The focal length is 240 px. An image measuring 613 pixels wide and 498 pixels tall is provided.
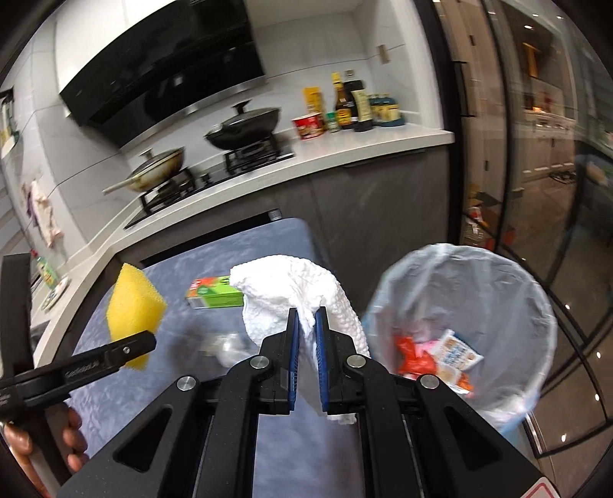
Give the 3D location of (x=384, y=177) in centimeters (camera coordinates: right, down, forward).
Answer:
(24.9, -26.1, 71.5)

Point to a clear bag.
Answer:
(479, 291)

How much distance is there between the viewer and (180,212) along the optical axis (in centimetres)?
67.7

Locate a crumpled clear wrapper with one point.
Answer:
(226, 344)

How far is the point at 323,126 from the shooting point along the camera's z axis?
1004mm

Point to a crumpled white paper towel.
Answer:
[291, 283]

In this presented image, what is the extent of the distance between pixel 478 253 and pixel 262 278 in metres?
0.307

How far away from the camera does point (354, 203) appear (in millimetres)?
760

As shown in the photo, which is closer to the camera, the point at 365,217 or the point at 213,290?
the point at 213,290

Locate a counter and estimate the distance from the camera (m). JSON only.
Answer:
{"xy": [344, 153], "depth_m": 0.645}

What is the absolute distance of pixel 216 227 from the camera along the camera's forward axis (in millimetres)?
742

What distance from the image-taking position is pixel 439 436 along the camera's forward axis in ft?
0.132

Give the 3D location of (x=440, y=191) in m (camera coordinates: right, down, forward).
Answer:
(0.492, -0.248, 0.763)

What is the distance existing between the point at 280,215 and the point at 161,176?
53.9 cm

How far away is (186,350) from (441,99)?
39.01 inches

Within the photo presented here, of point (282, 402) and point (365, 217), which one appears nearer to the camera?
point (282, 402)

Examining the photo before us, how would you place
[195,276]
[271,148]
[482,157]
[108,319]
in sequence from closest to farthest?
[108,319], [195,276], [482,157], [271,148]

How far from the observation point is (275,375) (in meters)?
0.073

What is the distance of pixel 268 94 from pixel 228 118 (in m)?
0.234

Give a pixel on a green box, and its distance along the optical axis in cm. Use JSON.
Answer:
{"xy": [214, 295], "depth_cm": 33.8}

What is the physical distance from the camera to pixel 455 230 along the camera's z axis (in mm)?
883

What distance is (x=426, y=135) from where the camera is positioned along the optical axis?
2.087ft
